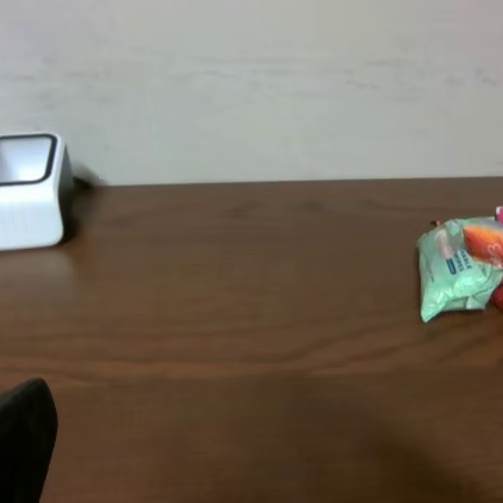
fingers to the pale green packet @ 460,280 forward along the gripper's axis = 26 cm.
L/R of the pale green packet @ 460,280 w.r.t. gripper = Right.
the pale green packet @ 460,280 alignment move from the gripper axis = 15 cm to the right, then 10 cm down.
